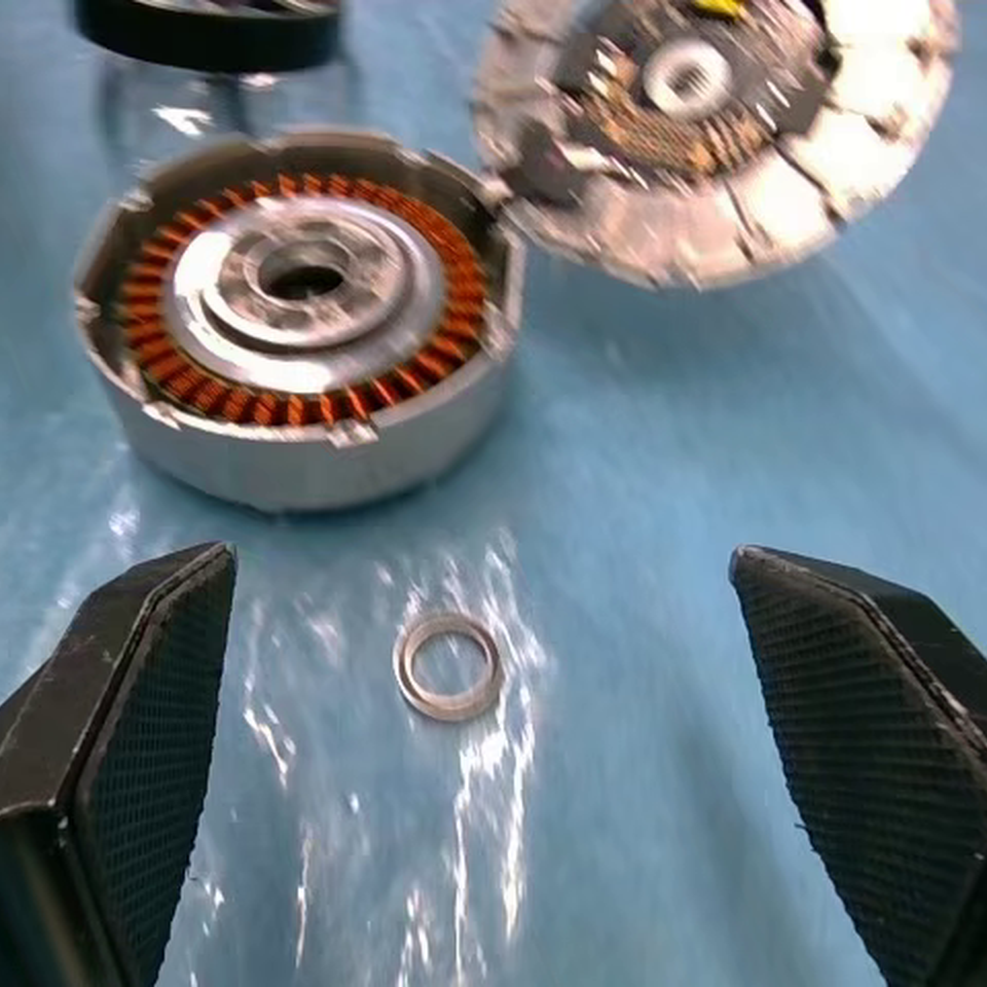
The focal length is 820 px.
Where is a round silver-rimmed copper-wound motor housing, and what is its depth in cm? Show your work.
Position in the image: (301, 299)
Edge pixels: (81, 321), (519, 321)
Apparent span = 519 - 81 = 438 px
True span ≈ 8.7 cm
Distance from the camera = focal length * true span / apparent span = 820 * 8.7 / 438 = 16.3 cm
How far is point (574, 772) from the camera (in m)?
0.145
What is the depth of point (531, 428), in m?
0.187
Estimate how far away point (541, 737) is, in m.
0.149
